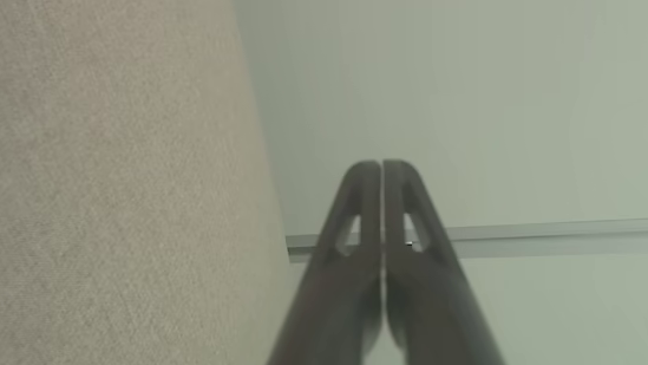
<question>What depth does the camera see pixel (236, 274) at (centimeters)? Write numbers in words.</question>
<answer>forty-one centimetres</answer>
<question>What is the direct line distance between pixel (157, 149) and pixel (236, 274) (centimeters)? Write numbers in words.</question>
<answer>fourteen centimetres</answer>
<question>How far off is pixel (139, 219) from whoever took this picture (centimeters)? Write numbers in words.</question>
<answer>twenty-nine centimetres</answer>
